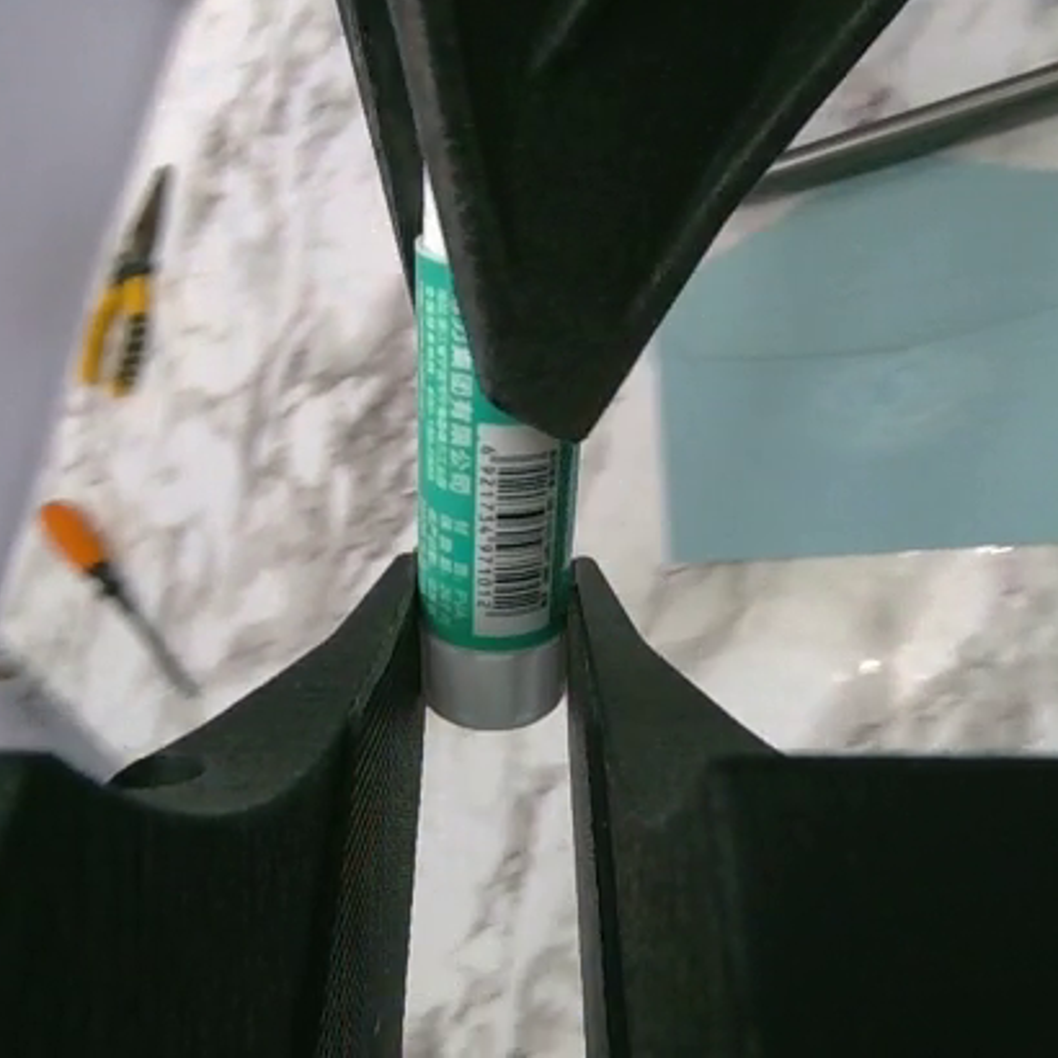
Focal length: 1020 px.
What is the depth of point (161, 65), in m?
0.72
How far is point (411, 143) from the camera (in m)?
0.11
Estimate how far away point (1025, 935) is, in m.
0.03
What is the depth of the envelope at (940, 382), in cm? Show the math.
Real span ≈ 15.9 cm
Edge pixels: (928, 163), (949, 545)
Span in pixels = √((949 − 928)² + (545 − 163)²) = 383 px
Depth = focal length × real span / span in pixels = 1020 × 15.9 / 383 = 42.3 cm
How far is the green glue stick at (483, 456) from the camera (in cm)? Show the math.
Real span ≈ 1.8 cm
Edge pixels: (420, 457), (577, 455)
Span in pixels = √((577 − 420)² + (457 − 455)²) = 157 px
Depth = focal length × real span / span in pixels = 1020 × 1.8 / 157 = 11.7 cm
